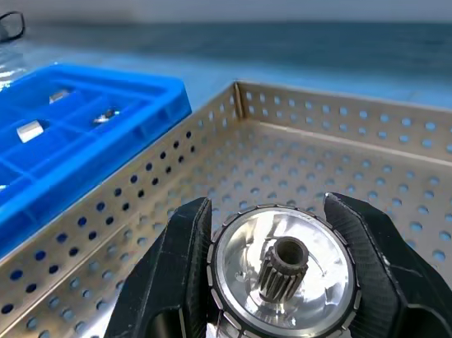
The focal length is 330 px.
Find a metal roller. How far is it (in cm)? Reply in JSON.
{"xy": [284, 270], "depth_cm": 6.8}
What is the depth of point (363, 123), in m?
0.240
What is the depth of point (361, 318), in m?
0.074
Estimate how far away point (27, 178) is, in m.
0.240
